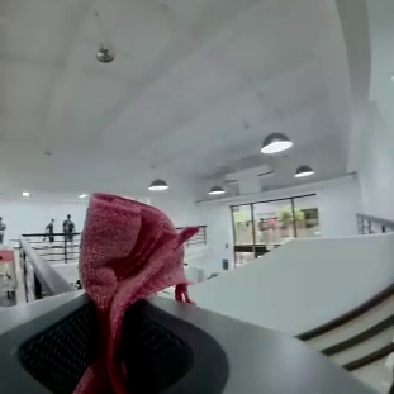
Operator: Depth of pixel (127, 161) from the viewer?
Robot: 518.9 cm
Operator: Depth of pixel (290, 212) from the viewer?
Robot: 651.1 cm
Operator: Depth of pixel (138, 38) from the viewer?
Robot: 198.0 cm
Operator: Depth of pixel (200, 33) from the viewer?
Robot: 215.4 cm
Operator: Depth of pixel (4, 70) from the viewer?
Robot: 138.3 cm
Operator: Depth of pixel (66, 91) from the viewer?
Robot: 236.2 cm
